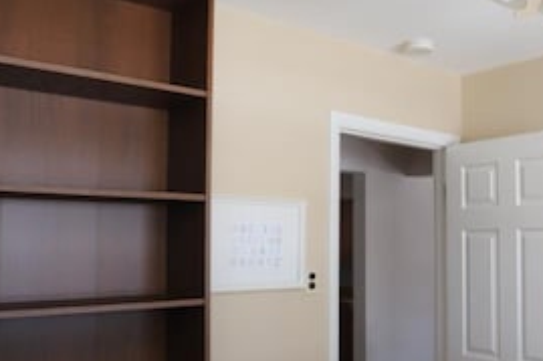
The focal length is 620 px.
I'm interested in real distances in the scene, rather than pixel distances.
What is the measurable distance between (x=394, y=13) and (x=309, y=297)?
1.18m

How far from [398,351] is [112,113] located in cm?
288

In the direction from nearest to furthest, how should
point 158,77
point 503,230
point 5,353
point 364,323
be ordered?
point 5,353 → point 158,77 → point 503,230 → point 364,323

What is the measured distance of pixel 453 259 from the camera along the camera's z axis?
2.95 meters

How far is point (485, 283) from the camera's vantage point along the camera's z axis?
110 inches

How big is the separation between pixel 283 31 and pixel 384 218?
2.01 metres

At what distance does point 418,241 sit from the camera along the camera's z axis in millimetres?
4416

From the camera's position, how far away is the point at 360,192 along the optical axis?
13.6ft

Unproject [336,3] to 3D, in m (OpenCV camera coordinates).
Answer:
(0.25, -0.65, 2.31)

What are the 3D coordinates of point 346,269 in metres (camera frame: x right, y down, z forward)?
(0.60, 0.70, 4.86)

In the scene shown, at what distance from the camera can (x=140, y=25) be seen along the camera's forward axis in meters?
2.17

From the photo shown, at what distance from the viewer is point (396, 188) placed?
14.1 feet

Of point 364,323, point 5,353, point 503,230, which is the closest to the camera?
point 5,353

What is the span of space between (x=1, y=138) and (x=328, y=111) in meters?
1.27

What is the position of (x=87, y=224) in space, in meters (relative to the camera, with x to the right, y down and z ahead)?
(-0.56, 0.14, 2.03)

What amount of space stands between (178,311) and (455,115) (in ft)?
6.02

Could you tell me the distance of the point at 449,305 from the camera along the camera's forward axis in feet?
9.71

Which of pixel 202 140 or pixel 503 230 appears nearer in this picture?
pixel 202 140

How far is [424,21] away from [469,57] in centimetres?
55

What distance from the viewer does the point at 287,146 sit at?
253 cm

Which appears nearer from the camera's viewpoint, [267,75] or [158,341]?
[158,341]

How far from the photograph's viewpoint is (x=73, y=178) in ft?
6.63
